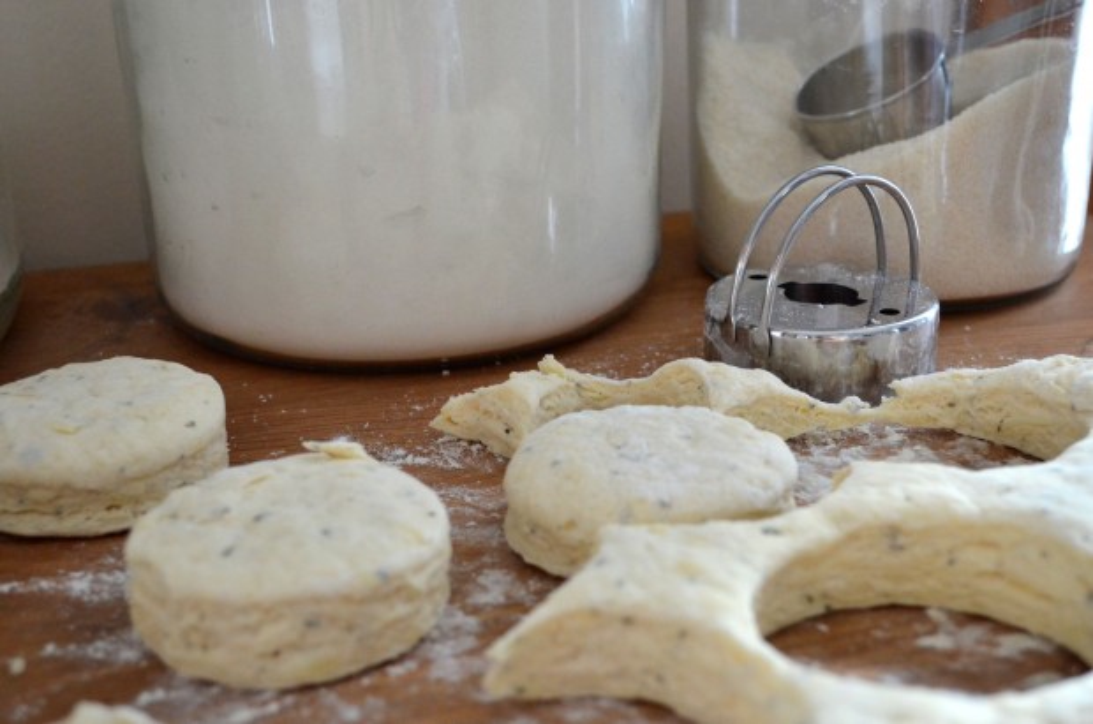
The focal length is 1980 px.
Query: Please compare the unbaked biscuit dough round located at (291, 568) and the spot at pixel (89, 212) and say which is nearer to the camera. Answer in a sentence.
Result: The nearer to the camera, of the unbaked biscuit dough round located at (291, 568) and the spot at pixel (89, 212), is the unbaked biscuit dough round located at (291, 568).
Query: What depth does the camera see the spot at pixel (929, 439) at? Answer in a sentence.
Result: The camera is separated from the spot at pixel (929, 439) by 50.1 centimeters.
Query: Checking: how far is the biscuit cutter located at (825, 307) from the unbaked biscuit dough round located at (291, 568)? Answer in a sentence.
Result: Between the biscuit cutter located at (825, 307) and the unbaked biscuit dough round located at (291, 568), the distance is 19.0 centimeters.
Query: Estimate the true distance between the spot at pixel (89, 212) and the spot at pixel (894, 145). Answer in a sentence.
Result: The distance of the spot at pixel (89, 212) from the spot at pixel (894, 145) is about 27.0 centimeters.
Query: What distance separates the biscuit cutter located at (825, 307) from the camera? Answer in a sentence.
Result: The biscuit cutter located at (825, 307) sits 53.4 centimeters from the camera.
Query: Along the viewing direction, how far away is the spot at pixel (1000, 414)? Answer in a sentence.
Result: From the lens, the spot at pixel (1000, 414) is about 49.6 centimeters away.
Query: Say the depth of the spot at pixel (894, 145). Answer in a sentence.
Result: The picture puts the spot at pixel (894, 145) at a depth of 55.9 centimeters.
